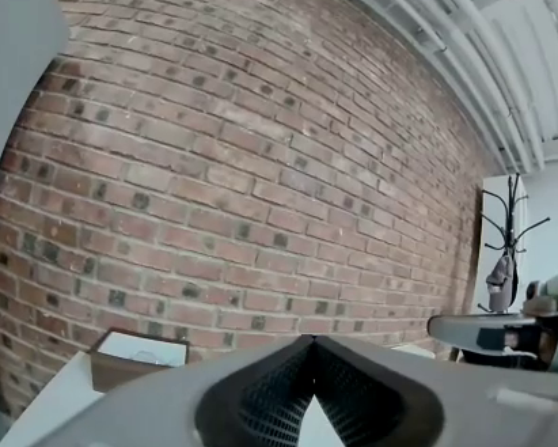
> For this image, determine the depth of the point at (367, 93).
71.0 centimeters
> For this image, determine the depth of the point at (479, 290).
88.2 centimeters
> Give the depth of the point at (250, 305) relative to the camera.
52.4 centimeters
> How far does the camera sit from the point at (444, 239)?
87.6 centimeters
